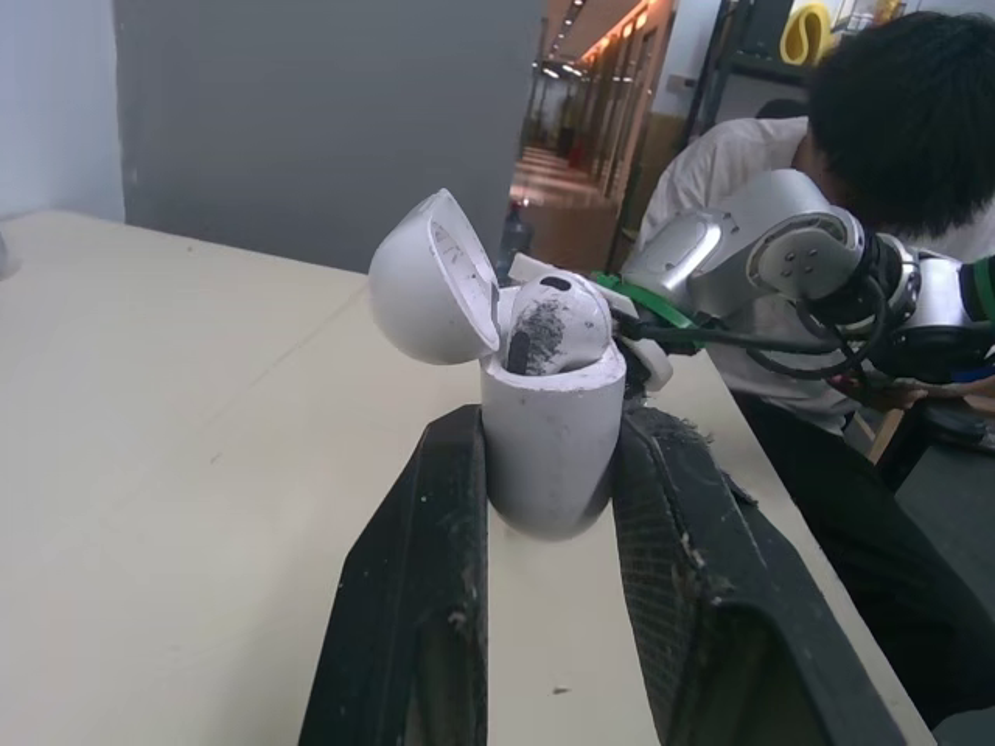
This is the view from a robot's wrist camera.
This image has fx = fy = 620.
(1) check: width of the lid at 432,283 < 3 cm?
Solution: Yes.
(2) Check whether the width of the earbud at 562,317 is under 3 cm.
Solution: Yes.
